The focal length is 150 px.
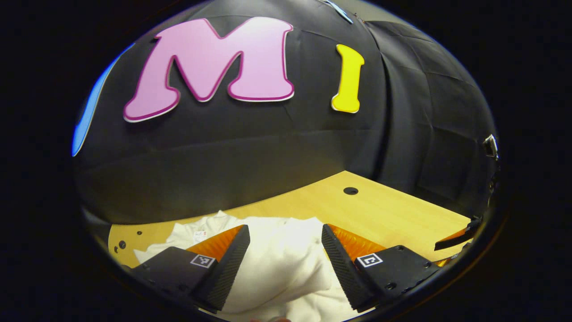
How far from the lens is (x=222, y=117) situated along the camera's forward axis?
9.25 inches

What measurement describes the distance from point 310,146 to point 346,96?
0.218m

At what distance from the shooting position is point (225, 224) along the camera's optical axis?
319 millimetres

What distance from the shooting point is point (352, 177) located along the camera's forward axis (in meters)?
0.537

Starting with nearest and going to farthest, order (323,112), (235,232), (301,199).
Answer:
1. (235,232)
2. (323,112)
3. (301,199)

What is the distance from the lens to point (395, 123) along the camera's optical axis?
1.648ft

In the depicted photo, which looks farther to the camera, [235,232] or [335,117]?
[335,117]

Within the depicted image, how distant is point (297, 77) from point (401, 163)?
0.683 meters

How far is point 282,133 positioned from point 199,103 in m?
0.194

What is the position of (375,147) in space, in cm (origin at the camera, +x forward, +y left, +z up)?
(58.3, -43.1, 9.1)

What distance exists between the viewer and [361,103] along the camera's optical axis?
0.420 meters

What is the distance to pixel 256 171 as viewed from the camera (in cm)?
33.8

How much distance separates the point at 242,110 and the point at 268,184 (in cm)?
23.1

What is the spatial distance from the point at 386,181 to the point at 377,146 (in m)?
0.228

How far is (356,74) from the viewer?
0.349m

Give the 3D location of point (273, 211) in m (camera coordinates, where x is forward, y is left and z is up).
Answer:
(0.373, 0.034, -0.149)

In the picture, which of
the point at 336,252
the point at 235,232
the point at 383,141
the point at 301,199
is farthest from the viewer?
the point at 383,141

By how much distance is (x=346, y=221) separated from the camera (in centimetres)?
31.8

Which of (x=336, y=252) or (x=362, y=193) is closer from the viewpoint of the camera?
(x=336, y=252)

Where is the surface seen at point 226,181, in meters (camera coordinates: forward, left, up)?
(0.311, 0.137, -0.047)

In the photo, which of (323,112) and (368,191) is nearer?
(323,112)

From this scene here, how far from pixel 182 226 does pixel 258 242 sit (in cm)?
23.3

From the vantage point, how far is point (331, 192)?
451 mm
